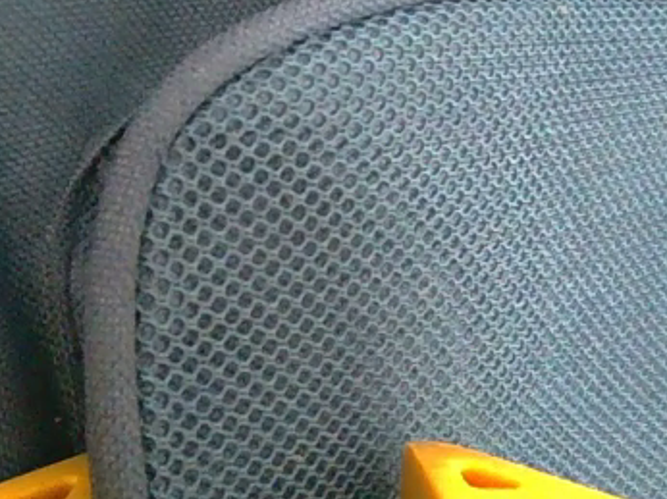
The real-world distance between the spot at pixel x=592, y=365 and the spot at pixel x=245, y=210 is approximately 6 cm.
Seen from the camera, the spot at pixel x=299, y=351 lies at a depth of 8 cm.
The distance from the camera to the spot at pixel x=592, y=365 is 11 cm.
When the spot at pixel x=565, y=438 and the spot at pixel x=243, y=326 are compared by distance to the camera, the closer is the spot at pixel x=243, y=326.
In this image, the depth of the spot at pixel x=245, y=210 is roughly 7 cm.
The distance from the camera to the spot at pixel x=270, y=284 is 8 cm.
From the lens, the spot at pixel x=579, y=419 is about 11 cm away.
